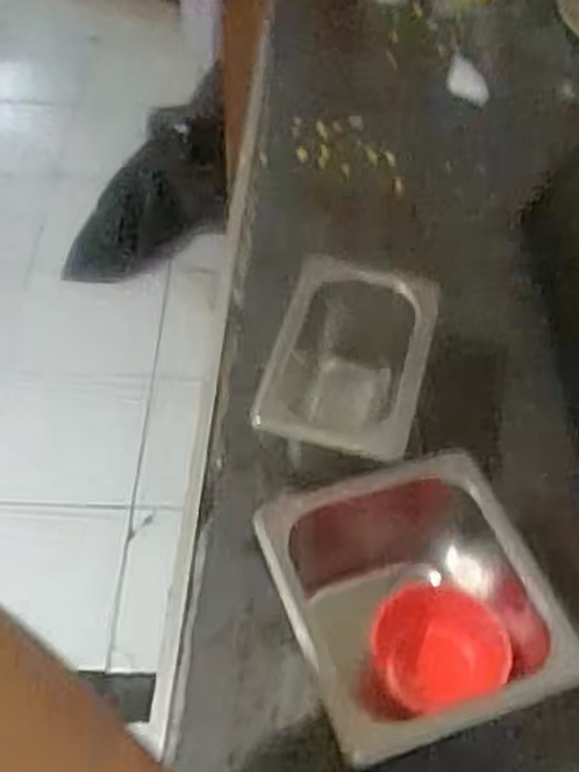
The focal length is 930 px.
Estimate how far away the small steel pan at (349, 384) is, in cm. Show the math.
Edges: (368, 267), (324, 448)
Real size ≈ 14.5 cm
Apparent size = √((368 − 324)² + (448 − 267)²) = 186 px
Distance from the camera = focal length × real size / apparent size = 930 × 14.5 / 186 = 72.5 cm
